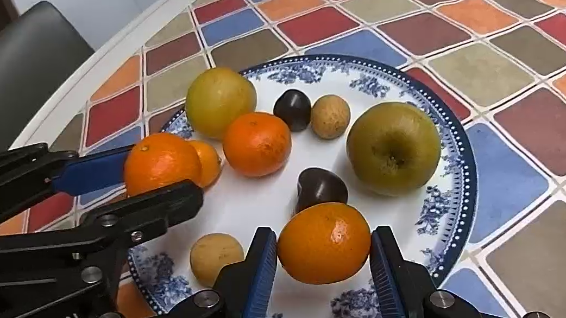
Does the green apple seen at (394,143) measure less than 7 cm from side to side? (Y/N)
Y
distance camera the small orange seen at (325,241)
11 cm
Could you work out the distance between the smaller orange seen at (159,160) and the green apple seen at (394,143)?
11 cm
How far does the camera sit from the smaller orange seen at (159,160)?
14 cm
